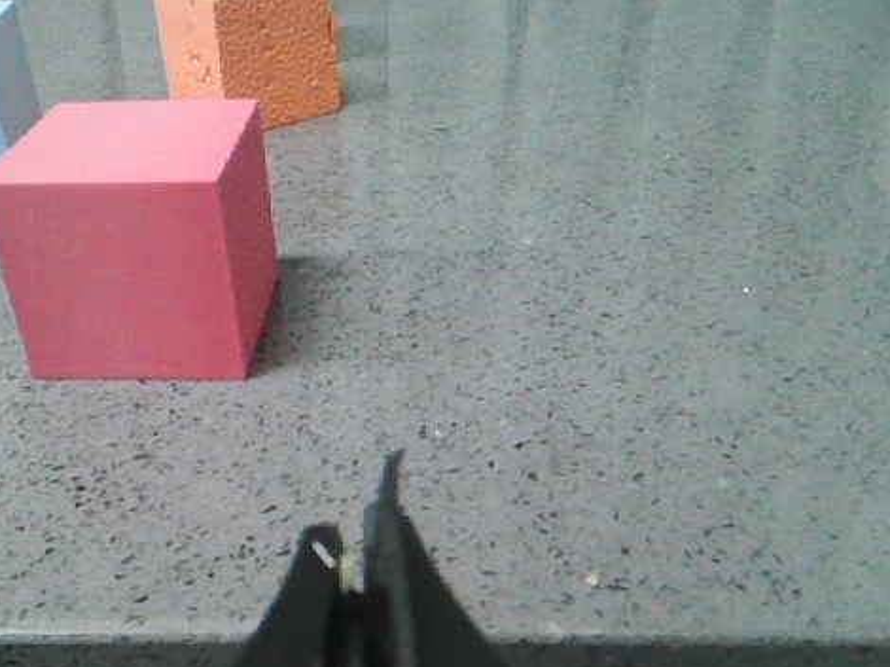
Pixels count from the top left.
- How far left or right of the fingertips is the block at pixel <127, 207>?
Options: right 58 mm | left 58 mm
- left 58 mm
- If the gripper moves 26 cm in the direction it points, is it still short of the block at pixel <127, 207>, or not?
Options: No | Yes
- No
